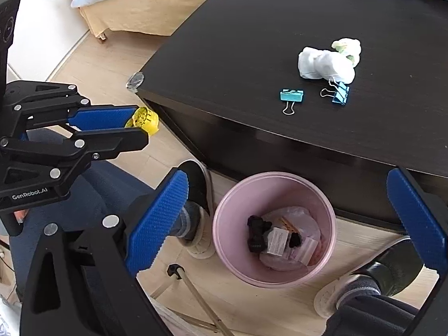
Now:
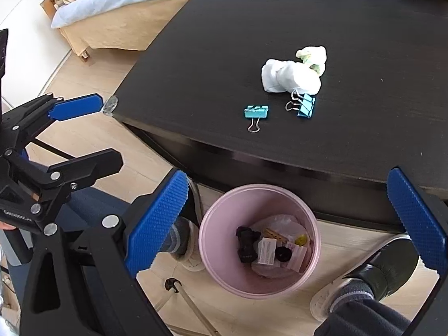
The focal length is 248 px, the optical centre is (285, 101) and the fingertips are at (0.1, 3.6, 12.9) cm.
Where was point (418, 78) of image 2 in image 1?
[443, 78]
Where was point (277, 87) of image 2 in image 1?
[314, 73]
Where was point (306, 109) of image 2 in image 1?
[341, 96]
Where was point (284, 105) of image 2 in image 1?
[319, 92]
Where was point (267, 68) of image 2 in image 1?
[305, 55]
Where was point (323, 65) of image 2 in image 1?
[357, 56]
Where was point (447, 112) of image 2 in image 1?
out of view
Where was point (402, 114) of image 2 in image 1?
[429, 109]
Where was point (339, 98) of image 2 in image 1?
[372, 89]
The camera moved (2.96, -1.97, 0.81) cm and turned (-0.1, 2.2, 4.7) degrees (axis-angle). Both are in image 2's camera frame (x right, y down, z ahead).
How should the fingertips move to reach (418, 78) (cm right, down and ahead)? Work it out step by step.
Match in image 1: (443, 78)
Lens distortion: too large to triangulate
Depth by eye ≈ 28.9 cm
Right of the camera ≈ 17.3 cm
Down from the camera ≈ -3.0 cm
Offset = (right, down, depth) - fingertips = (17.3, -3.0, 28.9) - (0.1, 3.6, 12.9) = (17.2, -6.6, 16.0) cm
If I closed now, would that point be between the fingertips? no
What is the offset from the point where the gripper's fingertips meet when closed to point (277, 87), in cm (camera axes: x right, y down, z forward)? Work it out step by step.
Match in image 1: (314, 73)
Lens distortion: small
Without the rotation = (314, 73) rotated by (0.1, -2.2, -4.7) degrees = (302, 71)
Disparity in x = 302 - 277 = 25 px
Pixels from centre = 302 - 285 = 17 px
Depth = (focal length · move right - pixels from centre · move ahead) / disparity = (248 · 2.96 - 17 · 0.81) / 25 = (734.08 - 13.77) / 25 = 720.31 / 25 = 28.8 cm
Right of the camera = (x - centre x) · depth / focal length = (277 - 285) · 28.8 / 248 = -0.9 cm
Down from the camera = (y - centre y) · depth / focal length = (87 - 101) · 28.8 / 248 = -1.6 cm
Offset = (right, down, depth) - fingertips = (-0.9, -1.6, 28.8) - (0.1, 3.6, 12.9) = (-1.0, -5.2, 15.9) cm
If I closed now, would that point be between the fingertips? no
